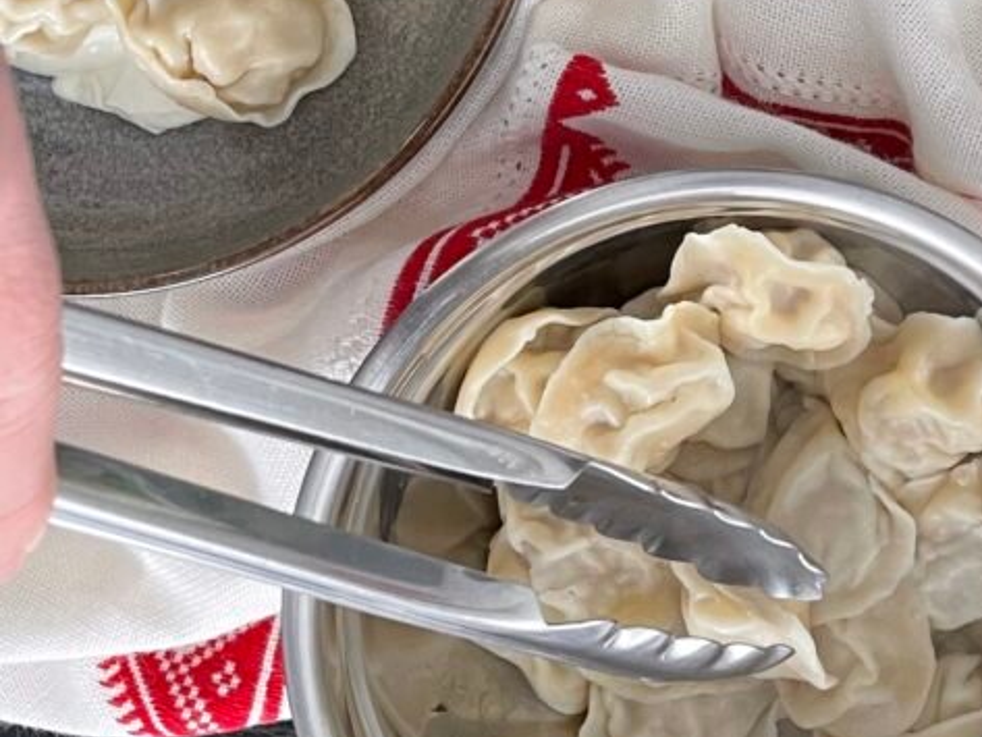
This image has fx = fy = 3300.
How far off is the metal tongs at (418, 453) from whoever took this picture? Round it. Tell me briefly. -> I'd estimate 0.55 meters.
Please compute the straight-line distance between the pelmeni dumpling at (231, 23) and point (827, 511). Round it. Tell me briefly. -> Close to 0.15 meters.
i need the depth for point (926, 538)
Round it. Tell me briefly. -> It's about 0.64 meters away.
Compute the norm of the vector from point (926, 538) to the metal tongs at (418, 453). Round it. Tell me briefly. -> Approximately 0.13 meters.
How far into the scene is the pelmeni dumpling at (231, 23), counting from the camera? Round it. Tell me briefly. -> The depth is 0.66 meters.
